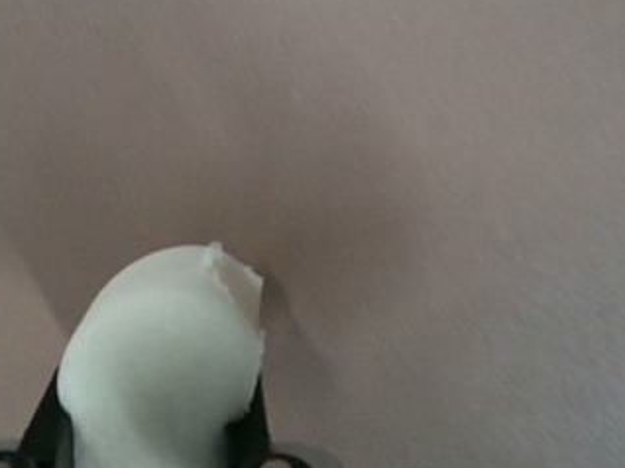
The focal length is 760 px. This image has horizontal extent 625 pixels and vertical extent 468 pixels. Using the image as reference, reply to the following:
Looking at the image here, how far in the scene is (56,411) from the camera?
0.455 ft

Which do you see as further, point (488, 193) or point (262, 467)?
point (488, 193)

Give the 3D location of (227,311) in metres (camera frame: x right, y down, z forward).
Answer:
(-0.016, 0.014, 0.140)

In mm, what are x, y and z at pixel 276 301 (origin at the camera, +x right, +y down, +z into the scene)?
(-9, 15, 174)

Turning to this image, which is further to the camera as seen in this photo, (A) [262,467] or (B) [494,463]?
(B) [494,463]

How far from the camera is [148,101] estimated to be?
0.17 m

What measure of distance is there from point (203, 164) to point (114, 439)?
6.2 centimetres

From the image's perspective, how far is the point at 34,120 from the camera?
16.8 centimetres

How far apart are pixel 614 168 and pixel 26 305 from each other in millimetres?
134

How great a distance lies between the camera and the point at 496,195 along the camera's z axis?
16.4 centimetres

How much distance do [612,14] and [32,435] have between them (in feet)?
0.44

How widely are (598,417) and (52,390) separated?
11.4cm

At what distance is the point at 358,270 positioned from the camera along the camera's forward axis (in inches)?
6.71

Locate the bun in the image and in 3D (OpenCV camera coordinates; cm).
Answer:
(160, 431), at (-2.7, 3.4, 13.4)

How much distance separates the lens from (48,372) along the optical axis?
18.3cm

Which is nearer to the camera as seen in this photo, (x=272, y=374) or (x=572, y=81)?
(x=572, y=81)

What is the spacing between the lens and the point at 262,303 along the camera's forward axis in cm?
17.4

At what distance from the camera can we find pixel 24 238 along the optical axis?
6.90 inches
